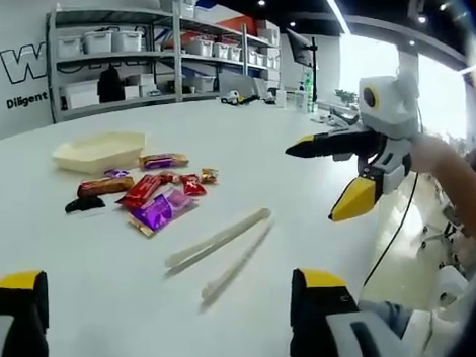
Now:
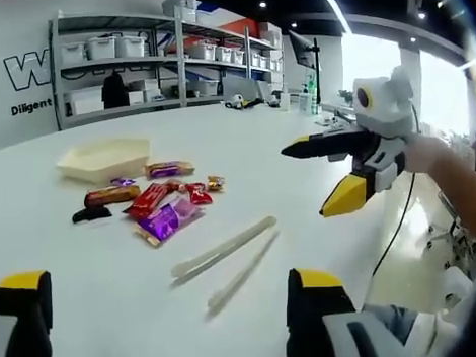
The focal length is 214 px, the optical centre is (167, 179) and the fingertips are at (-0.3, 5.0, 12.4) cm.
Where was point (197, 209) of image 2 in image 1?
[191, 200]
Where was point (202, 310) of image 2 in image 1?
[196, 301]
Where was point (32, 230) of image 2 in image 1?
[26, 221]
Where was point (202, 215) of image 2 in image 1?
[195, 206]
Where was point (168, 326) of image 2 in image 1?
[162, 316]
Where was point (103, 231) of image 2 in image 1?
[96, 221]
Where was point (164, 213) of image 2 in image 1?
[157, 204]
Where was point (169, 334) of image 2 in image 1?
[163, 325]
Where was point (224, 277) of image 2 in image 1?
[218, 267]
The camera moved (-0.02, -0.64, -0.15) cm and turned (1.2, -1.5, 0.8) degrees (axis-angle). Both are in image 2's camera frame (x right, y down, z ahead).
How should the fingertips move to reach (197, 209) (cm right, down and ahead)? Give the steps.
In image 1: (191, 200)
Lens distortion: small
Corrected for the turn = (191, 200) rotated by (-1.2, 1.5, -0.8) degrees = (197, 204)
Shift in y = 204 - 209 = -5 px, too small to triangulate
Depth by eye ≈ 26.5 cm
Right of the camera = (x - centre x) · depth / focal length = (197 - 167) · 26.5 / 214 = 3.7 cm
Down from the camera = (y - centre y) · depth / focal length = (209 - 179) · 26.5 / 214 = 3.7 cm
Offset = (right, down, depth) - fingertips = (3.7, 3.7, 26.5) - (-0.3, 5.0, 12.4) = (4.0, -1.3, 14.1) cm
Between the fingers? no
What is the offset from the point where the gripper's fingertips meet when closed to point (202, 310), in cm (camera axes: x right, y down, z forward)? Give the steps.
In image 1: (196, 301)
Lens distortion: too large to triangulate
Depth by eye ≈ 14.7 cm
Right of the camera ≈ 2.8 cm
Down from the camera ≈ 10.6 cm
Offset = (right, down, depth) - fingertips = (2.8, 10.6, 14.7) - (-0.3, 5.0, 12.4) = (3.1, 5.6, 2.3) cm
Between the fingers? no
